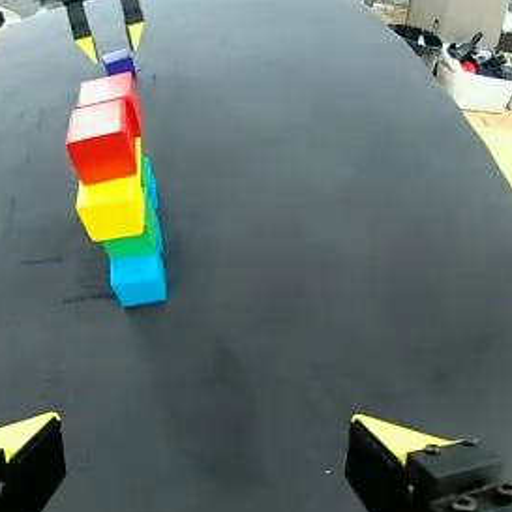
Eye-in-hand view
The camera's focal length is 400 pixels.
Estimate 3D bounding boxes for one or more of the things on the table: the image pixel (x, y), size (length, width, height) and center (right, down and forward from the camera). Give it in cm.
1. blue block: [141, 280], [3.3, 1.7, 3.3], [-7.2, 1.8, 24.4] cm

